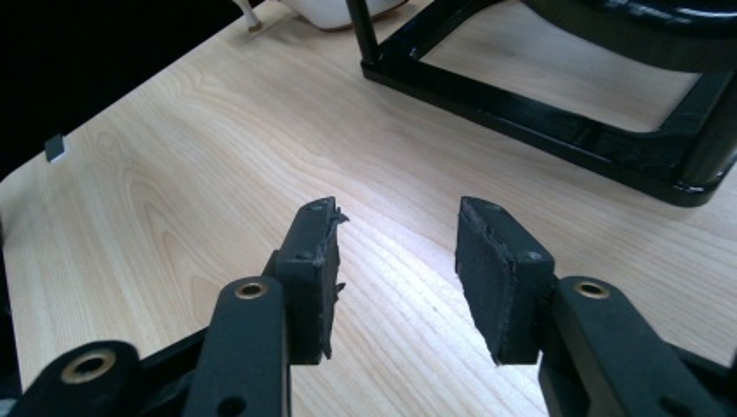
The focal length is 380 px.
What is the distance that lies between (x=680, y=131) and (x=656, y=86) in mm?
57

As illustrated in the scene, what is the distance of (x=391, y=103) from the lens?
0.32 m

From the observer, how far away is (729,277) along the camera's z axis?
17.5 centimetres

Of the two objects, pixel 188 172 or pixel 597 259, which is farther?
pixel 188 172

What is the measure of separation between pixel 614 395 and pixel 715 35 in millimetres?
146

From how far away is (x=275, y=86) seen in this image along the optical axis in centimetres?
37.9

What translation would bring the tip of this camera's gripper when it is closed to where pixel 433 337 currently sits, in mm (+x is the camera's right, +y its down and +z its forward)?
(25, 61, 83)

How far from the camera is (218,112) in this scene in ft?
1.25

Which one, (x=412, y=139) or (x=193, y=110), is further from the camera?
(x=193, y=110)

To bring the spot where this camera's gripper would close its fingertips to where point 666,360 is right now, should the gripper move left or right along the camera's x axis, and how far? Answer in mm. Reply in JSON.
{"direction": "right", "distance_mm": 33}

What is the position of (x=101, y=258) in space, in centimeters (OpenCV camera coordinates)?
(-21.4, 4.0, 30.2)

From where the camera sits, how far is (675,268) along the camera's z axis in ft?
0.60

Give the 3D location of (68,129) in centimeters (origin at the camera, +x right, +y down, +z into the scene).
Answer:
(-39.9, -10.5, 50.0)

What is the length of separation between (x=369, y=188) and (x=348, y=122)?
77 millimetres

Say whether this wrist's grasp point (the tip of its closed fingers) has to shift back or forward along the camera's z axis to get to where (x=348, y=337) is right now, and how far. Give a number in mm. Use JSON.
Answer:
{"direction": "forward", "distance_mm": 96}

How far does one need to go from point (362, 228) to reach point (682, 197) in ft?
0.58

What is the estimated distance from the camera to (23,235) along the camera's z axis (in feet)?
1.15

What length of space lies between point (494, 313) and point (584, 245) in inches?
5.99

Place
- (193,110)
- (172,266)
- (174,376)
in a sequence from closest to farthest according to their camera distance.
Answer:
(174,376) < (172,266) < (193,110)

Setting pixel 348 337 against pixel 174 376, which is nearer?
pixel 174 376

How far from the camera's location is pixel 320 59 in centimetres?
38.5

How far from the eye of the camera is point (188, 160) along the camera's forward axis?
345 mm

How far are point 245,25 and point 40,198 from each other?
0.30 metres

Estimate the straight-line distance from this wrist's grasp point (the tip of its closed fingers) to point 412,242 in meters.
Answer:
0.12

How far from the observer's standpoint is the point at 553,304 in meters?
0.07

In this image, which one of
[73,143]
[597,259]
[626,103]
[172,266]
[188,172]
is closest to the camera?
[597,259]

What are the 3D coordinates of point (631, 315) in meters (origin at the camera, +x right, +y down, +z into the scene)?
(0.044, 0.018, 0.063)
